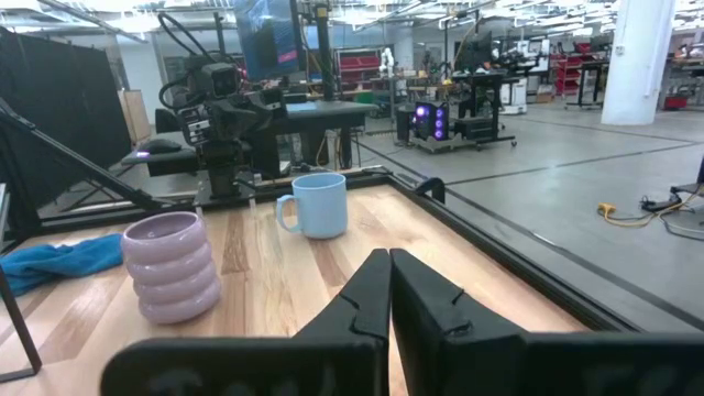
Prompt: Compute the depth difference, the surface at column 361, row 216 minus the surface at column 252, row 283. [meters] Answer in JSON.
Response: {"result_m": 0.20}

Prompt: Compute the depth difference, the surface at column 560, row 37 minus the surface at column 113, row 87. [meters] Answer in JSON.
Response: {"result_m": 1.25}

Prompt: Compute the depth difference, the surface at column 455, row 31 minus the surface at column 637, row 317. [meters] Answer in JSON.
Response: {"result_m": 4.06}

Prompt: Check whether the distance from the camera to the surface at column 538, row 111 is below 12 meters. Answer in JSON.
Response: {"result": true}

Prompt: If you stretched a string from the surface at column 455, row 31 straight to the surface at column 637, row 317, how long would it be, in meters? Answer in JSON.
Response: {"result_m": 5.25}

